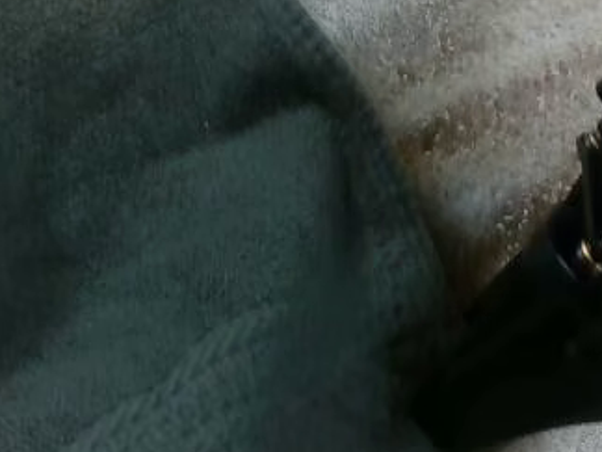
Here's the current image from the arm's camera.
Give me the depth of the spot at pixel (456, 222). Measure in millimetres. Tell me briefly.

Depth: 357 millimetres.

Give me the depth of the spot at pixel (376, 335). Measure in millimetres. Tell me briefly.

Depth: 296 millimetres.

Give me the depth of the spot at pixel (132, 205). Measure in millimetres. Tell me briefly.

Depth: 299 millimetres.

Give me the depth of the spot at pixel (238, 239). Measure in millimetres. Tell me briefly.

Depth: 294 millimetres.

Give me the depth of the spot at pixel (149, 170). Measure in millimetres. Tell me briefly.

Depth: 304 millimetres.

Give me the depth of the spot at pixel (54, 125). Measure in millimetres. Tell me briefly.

Depth: 298 millimetres.

